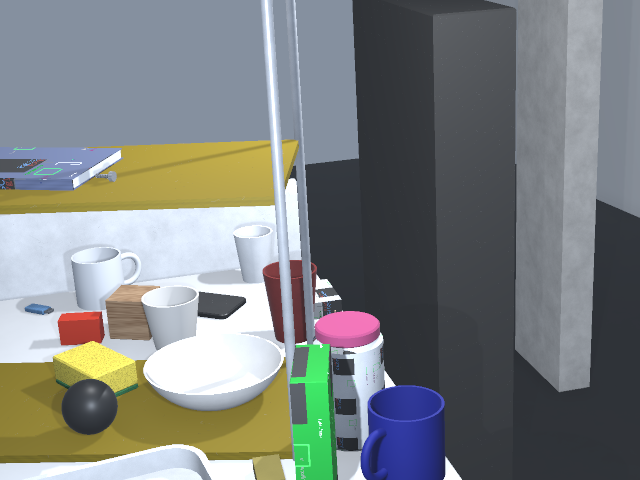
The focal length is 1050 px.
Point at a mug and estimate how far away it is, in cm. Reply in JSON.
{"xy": [405, 440], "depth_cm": 111.1}
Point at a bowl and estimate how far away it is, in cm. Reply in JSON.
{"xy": [214, 370], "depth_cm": 139.7}
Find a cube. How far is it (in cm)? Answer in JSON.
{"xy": [128, 313], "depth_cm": 153.9}
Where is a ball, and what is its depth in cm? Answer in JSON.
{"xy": [89, 406], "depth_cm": 123.5}
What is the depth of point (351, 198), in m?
5.413
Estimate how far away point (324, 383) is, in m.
1.003
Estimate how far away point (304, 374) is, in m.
1.019
